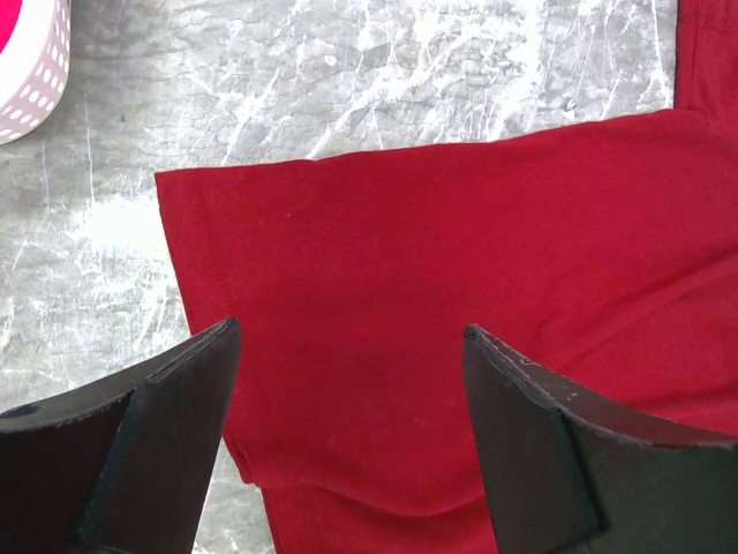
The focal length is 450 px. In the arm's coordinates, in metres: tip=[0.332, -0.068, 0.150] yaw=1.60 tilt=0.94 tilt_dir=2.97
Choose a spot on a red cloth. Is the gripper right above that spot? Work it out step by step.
Red cloth: pixel (582, 241)
Going straight down, the gripper lands at: (302, 313)
Offset right in the image ≈ 0.201 m
Offset up in the image ≈ 0.052 m
Image right, in the arm's axes = (cos(yaw), sin(yaw)) = (cos(1.60), sin(1.60)) = (-0.029, 1.000)
Image up, in the arm's axes = (-sin(yaw), cos(yaw)) = (-1.000, -0.029)
Move = offset right · image right + offset up · image up = 0.201 · (-0.029, 1.000) + 0.052 · (-1.000, -0.029) = (-0.058, 0.199) m
New position = tip + move = (0.332, -0.068) + (-0.058, 0.199) = (0.274, 0.131) m
Distance to move = √((-0.058)² + 0.199²) = 0.207 m
Lined up (within 0.02 m)? 0.207 ≥ 0.02, so no
